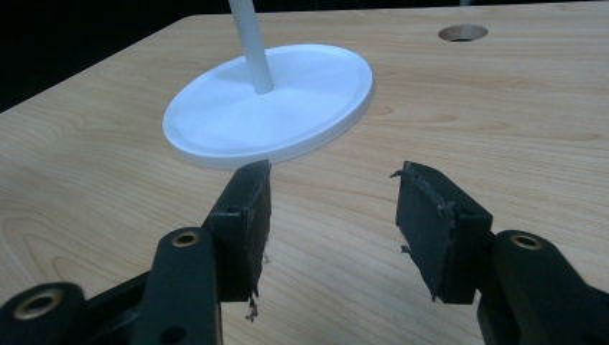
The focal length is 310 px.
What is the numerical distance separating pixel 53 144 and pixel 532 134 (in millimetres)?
446

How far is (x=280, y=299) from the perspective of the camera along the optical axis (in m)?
0.160

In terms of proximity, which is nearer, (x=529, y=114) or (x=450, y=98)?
(x=529, y=114)

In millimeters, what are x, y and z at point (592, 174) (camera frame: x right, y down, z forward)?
(166, 1, 177)

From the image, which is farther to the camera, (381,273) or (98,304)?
(381,273)

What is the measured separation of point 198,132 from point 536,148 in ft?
0.838

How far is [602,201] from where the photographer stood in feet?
0.538

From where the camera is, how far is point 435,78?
28.5 cm

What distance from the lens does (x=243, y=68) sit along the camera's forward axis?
361 millimetres

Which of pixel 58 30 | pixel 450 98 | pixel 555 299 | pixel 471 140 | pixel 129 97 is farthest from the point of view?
pixel 58 30

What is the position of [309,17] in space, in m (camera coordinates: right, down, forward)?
(0.010, -0.243, 0.485)

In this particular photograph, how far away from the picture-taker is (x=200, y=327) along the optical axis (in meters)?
0.049

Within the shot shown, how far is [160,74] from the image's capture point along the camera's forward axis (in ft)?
1.421

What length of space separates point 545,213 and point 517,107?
0.336ft

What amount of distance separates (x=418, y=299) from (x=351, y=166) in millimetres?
101

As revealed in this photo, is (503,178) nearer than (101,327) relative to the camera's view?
No

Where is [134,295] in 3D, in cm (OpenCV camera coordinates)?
(-3.7, 2.7, 6.8)

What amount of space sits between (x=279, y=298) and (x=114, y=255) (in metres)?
0.121

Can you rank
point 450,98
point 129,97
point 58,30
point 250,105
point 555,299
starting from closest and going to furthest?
1. point 555,299
2. point 450,98
3. point 250,105
4. point 129,97
5. point 58,30

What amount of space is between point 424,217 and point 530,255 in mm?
26

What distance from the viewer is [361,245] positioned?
6.84 inches

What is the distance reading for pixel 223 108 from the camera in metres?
0.302

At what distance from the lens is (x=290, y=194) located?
0.698 feet
